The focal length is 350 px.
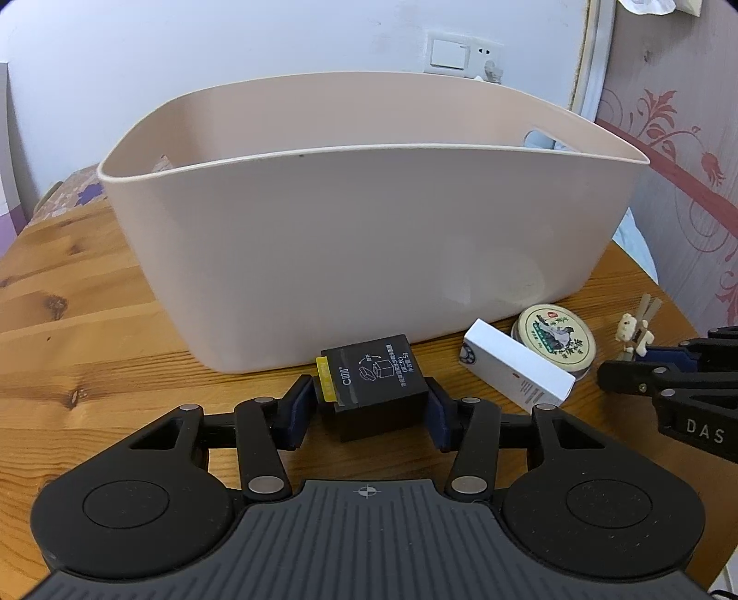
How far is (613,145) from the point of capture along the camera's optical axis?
0.581 feet

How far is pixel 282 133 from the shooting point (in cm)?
25.6

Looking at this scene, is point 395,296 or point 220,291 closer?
point 220,291

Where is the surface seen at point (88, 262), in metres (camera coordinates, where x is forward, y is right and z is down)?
(0.241, -0.261, -0.038)

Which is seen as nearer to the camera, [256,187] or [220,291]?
[256,187]

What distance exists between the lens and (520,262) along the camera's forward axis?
0.15 meters

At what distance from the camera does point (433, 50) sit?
1.598 ft

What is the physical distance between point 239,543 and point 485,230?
12.6 cm

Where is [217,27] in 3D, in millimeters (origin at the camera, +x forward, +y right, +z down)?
(373, -237, -435)

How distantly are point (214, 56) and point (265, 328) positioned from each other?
53.3cm

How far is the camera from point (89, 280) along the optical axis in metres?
0.22

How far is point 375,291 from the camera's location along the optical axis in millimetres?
134

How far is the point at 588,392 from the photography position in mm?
171

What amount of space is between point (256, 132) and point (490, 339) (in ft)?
0.77

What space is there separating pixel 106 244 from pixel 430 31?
1.958 feet

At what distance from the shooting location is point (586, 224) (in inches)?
5.90

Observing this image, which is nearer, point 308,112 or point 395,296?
point 395,296

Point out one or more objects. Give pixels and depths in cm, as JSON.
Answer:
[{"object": "black box", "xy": [373, 378], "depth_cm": 13.3}, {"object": "wooden table", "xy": [92, 351], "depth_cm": 17.5}, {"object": "clip", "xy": [636, 330], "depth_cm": 15.6}, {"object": "beige basket", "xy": [369, 231], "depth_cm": 11.0}]
